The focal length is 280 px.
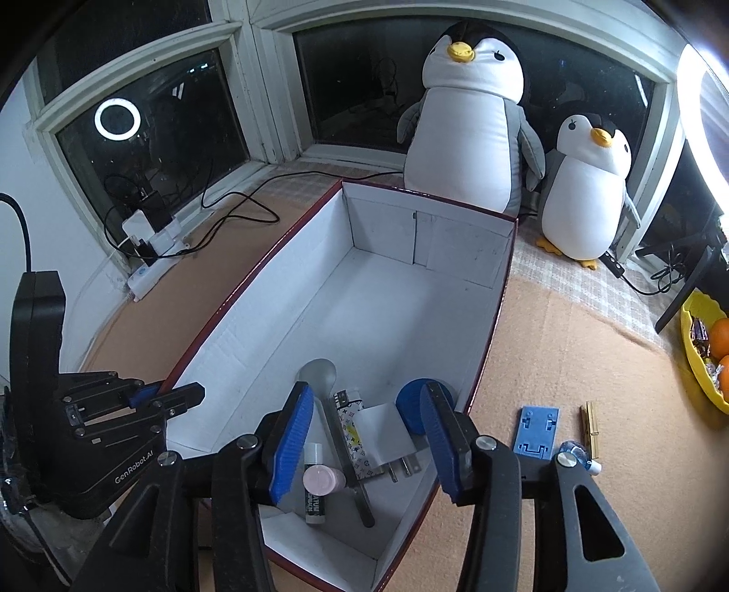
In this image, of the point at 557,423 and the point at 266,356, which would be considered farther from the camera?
the point at 266,356

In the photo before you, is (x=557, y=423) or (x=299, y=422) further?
(x=557, y=423)

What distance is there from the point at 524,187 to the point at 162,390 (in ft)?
1.522

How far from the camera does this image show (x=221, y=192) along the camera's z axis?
0.489 meters

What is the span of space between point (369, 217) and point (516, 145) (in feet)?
0.710

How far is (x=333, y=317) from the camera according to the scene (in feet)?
0.982

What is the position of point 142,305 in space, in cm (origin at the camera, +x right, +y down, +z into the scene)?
(-36.0, -1.8, 35.0)

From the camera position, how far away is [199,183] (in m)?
0.468

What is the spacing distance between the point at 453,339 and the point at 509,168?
9.10 inches

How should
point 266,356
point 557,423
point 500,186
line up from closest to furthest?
point 557,423, point 266,356, point 500,186

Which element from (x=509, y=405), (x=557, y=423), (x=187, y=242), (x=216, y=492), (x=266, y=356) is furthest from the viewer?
(x=187, y=242)

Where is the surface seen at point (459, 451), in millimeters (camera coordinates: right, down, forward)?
(28, 40, 73)

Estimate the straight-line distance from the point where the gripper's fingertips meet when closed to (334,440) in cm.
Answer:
12.0

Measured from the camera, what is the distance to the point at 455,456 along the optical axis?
7.2cm

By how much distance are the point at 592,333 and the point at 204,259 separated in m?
0.553

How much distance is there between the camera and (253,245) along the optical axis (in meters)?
0.390

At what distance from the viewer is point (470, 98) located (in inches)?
9.25

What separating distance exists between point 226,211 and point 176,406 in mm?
424

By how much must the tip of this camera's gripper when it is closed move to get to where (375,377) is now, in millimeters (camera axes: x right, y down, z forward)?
(8, 20, 128)

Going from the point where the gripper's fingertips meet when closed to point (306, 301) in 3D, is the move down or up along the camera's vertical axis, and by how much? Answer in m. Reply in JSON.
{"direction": "up", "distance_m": 0.053}

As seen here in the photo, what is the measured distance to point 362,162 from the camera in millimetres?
502

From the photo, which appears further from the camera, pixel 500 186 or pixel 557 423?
pixel 500 186

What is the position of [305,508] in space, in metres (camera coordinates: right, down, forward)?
(-0.047, 0.152, 0.182)

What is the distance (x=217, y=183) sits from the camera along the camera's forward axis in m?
0.493

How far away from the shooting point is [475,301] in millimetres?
295

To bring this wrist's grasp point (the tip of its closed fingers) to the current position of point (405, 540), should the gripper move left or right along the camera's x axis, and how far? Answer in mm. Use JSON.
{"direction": "right", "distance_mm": 18}

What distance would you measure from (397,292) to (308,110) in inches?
19.11
